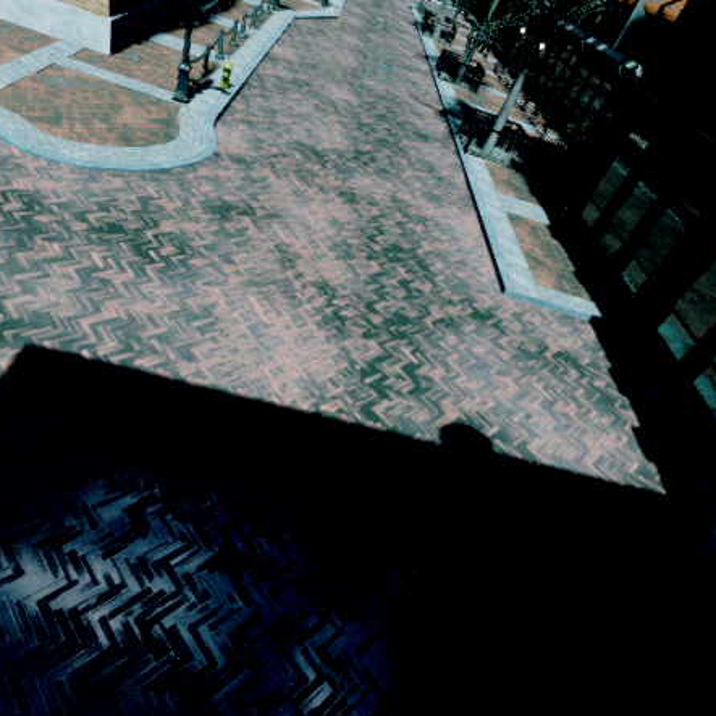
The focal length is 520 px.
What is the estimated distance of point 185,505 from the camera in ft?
18.2

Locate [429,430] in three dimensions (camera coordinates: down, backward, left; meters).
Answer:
(1.02, -7.53, -1.03)

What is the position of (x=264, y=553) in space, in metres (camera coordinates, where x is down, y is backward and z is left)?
(2.02, -5.47, 0.98)

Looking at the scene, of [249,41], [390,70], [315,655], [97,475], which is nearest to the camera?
[315,655]

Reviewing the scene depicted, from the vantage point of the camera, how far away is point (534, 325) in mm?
10648

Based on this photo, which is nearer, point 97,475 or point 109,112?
point 97,475

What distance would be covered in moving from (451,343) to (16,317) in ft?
21.8

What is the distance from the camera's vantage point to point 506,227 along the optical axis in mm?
13640

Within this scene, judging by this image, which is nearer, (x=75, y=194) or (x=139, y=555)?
(x=139, y=555)

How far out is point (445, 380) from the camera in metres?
8.46

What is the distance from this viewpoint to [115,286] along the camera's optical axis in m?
7.56

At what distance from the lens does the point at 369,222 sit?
11.7m

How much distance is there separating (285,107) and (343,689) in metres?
15.2

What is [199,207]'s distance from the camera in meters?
9.84

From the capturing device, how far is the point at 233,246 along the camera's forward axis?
9.27 meters

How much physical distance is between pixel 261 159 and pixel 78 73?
16.4 ft

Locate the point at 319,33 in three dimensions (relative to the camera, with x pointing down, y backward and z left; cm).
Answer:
(-1590, -2449, 188)

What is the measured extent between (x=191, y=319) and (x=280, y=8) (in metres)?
24.5

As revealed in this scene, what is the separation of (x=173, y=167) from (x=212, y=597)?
874cm

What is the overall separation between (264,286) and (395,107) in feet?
44.8

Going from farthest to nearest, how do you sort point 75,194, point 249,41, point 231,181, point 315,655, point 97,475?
point 249,41 > point 231,181 > point 75,194 > point 97,475 > point 315,655

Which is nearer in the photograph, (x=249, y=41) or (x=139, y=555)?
(x=139, y=555)

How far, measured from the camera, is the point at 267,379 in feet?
23.7
